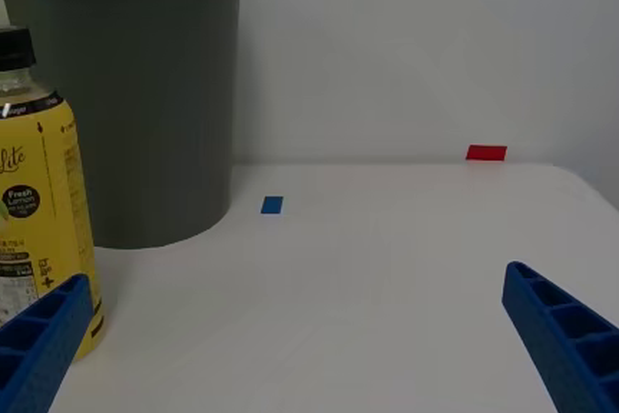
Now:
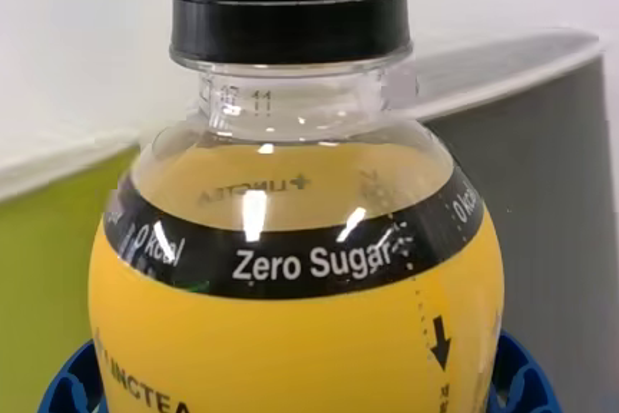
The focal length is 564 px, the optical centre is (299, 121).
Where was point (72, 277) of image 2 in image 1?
out of view
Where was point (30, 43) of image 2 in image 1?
out of view
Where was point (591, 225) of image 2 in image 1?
[199, 49]
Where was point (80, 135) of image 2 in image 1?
out of view
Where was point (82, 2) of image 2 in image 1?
out of view
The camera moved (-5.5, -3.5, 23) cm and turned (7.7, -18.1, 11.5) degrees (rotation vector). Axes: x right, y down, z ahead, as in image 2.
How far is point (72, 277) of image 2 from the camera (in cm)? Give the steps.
Match in image 1: out of view, so can't triangulate
Depth ≈ 30.4 cm
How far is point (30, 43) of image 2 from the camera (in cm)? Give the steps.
Match in image 1: out of view, so can't triangulate
Depth ≈ 44.1 cm
